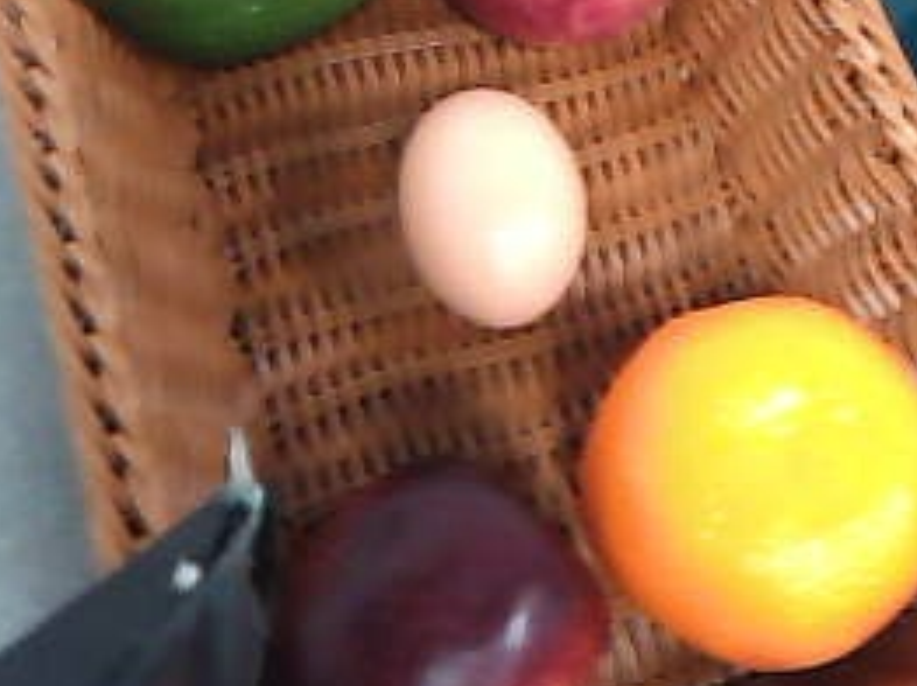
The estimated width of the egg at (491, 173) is 4.2 cm.
